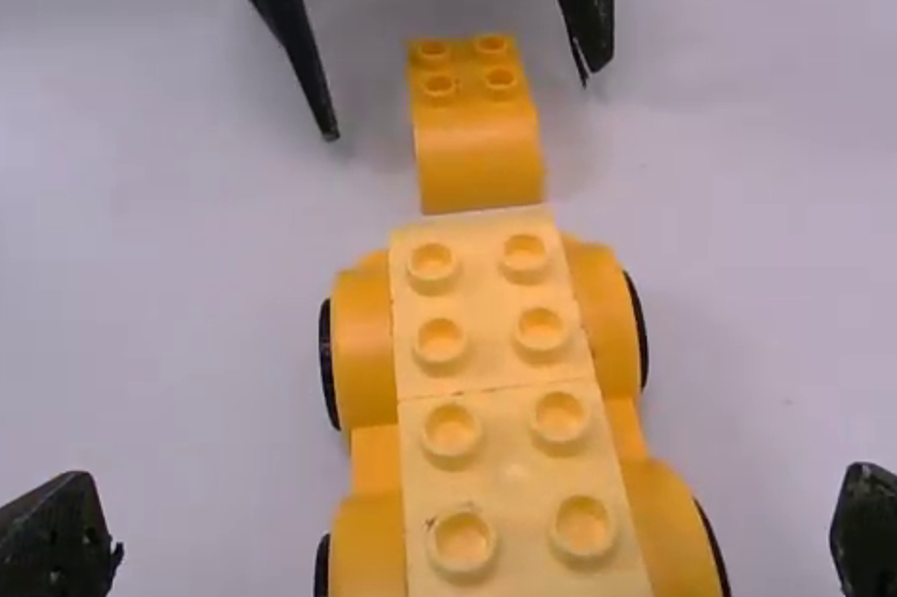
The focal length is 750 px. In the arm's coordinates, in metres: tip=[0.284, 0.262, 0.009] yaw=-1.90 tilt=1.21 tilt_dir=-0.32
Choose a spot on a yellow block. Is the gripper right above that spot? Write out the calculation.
Yellow block: at (474, 113)
Where the gripper would land: (472, 534)
Offset right in the picture ≈ 0.001 m
Offset up in the picture ≈ 0.115 m
Picture right, in the arm's axes = (cos(yaw), sin(yaw)) = (cos(-1.90), sin(-1.90)) = (-0.323, -0.946)
Picture up, in the arm's axes = (-sin(yaw), cos(yaw)) = (0.946, -0.323)
Move = offset right × picture right + offset up × picture up = 0.001 × (-0.323, -0.946) + 0.115 × (0.946, -0.323) = (0.108, -0.038) m
Target = tip + move = (0.284, 0.262) + (0.108, -0.038) = (0.392, 0.224) m
Distance to move = √(0.108² + (-0.038)²) = 0.114 m
Lined up (within 0.02 m)? 0.114 ≥ 0.02, so no
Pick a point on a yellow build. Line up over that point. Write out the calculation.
Yellow build: at (512, 544)
Where the gripper would land: (472, 534)
Offset right in the picture ≈ 0.005 m
Offset up in the picture ≈ 0.000 m
Picture right, in the arm's axes = (cos(yaw), sin(yaw)) = (cos(-1.90), sin(-1.90)) = (-0.323, -0.946)
Picture up, in the arm's axes = (-sin(yaw), cos(yaw)) = (0.946, -0.323)
Move = offset right × picture right + offset up × picture up = 0.005 × (-0.323, -0.946) + 0.000 × (0.946, -0.323) = (-0.002, -0.005) m
Target = tip + move = (0.284, 0.262) + (-0.002, -0.005) = (0.282, 0.257) m
Distance to move = √((-0.002)² + (-0.005)²) = 0.005 m
Lined up before the move (within 0.02 m)? 0.005 < 0.02, so yes
